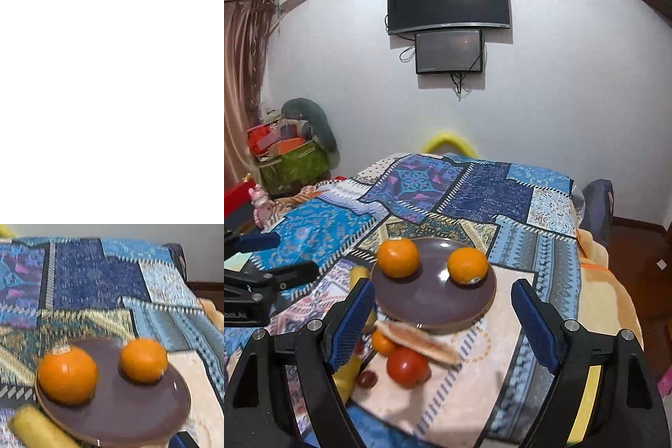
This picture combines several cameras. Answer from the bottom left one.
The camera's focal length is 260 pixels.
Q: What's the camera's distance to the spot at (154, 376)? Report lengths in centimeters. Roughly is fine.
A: 33
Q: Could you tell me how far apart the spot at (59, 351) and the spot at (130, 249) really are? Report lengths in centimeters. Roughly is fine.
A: 44
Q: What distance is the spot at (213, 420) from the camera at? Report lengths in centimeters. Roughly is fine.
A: 32
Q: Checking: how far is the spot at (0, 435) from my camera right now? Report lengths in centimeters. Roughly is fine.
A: 24
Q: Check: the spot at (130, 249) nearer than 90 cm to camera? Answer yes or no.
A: yes
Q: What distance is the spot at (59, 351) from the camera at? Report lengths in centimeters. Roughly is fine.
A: 28
